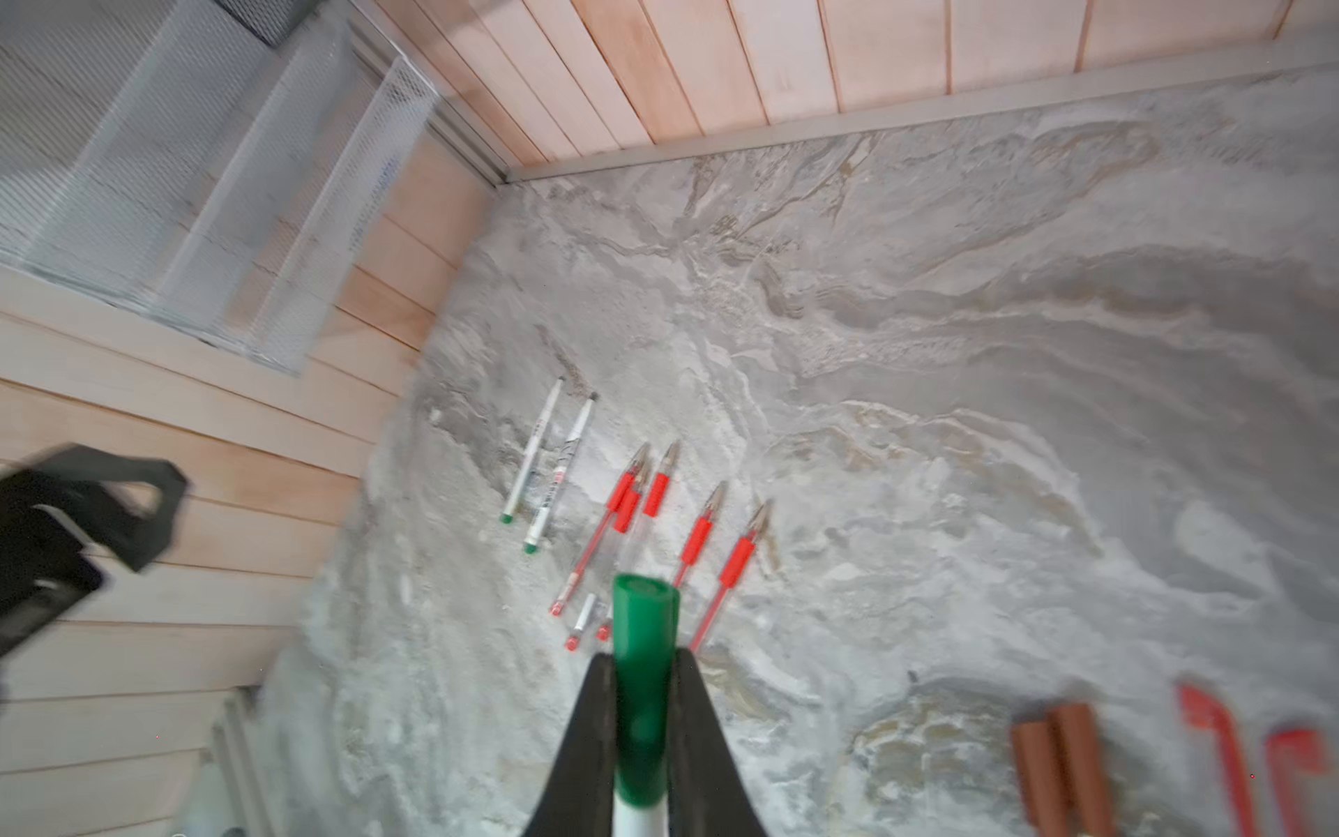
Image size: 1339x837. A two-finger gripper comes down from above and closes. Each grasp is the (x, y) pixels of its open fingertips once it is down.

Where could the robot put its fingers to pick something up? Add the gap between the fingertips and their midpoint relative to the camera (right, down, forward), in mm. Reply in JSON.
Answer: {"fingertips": [[720, 546], [762, 576]], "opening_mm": 31, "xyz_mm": [63, 86, 286]}

